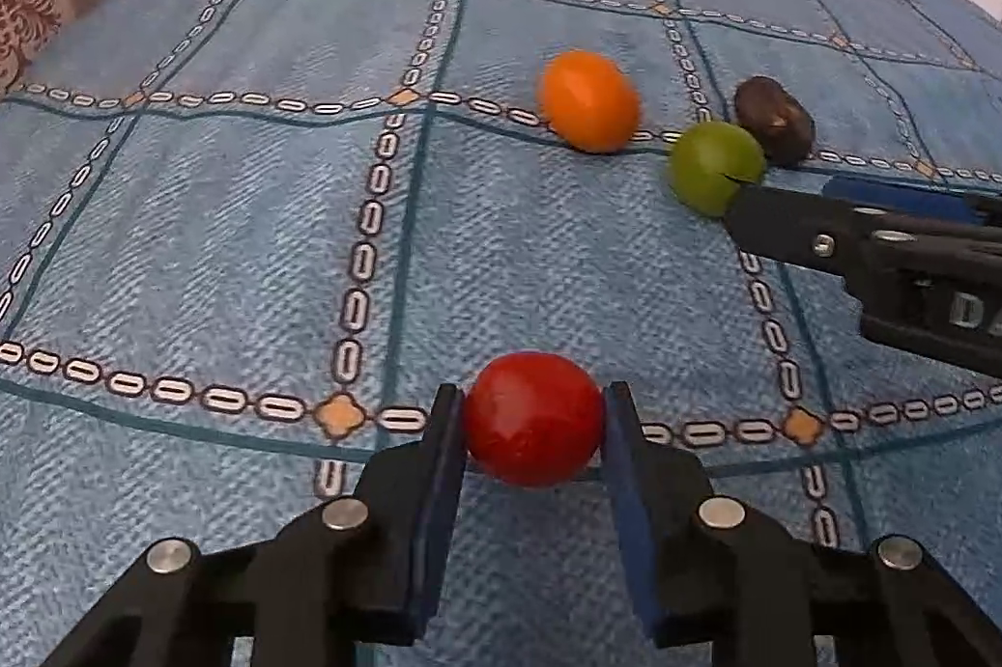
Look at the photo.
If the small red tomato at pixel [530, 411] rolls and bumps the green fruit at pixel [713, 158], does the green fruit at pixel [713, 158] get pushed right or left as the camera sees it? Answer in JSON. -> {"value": "right"}
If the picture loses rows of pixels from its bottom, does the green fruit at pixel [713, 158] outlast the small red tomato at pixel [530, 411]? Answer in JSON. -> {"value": "yes"}
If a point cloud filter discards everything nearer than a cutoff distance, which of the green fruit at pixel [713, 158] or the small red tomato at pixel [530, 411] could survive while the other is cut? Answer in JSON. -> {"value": "the green fruit"}
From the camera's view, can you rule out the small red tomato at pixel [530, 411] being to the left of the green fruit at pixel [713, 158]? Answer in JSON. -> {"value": "no"}
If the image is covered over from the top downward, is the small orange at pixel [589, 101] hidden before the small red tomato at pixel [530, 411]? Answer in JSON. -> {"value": "yes"}
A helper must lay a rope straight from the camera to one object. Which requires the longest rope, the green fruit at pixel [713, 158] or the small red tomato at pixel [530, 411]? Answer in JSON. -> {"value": "the green fruit"}
